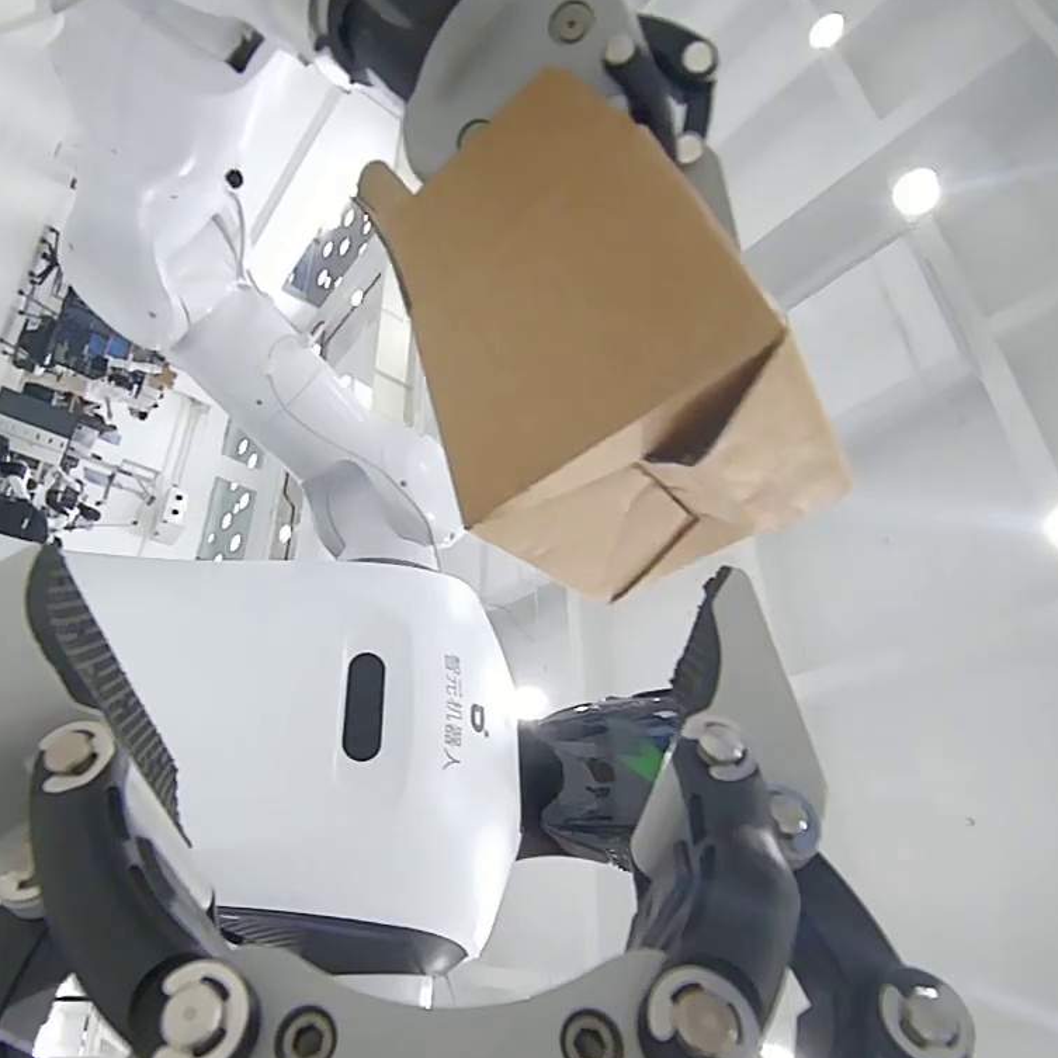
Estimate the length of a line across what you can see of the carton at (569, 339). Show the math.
Physical size: about 7.7 cm
Edges: (432, 401), (740, 264)
Apparent size = sqrt((740 - 432)^2 + (401 - 264)^2) = 337 px
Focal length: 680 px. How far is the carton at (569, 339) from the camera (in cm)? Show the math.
Distance = focal length * physical size / apparent size = 680 * 7.7 / 337 = 15.5 cm
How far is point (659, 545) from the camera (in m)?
0.20
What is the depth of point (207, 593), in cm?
43.7
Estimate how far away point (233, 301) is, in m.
0.51
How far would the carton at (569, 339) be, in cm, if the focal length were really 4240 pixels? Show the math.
Distance = focal length * physical size / apparent size = 4240 * 7.7 / 337 = 96.9 cm
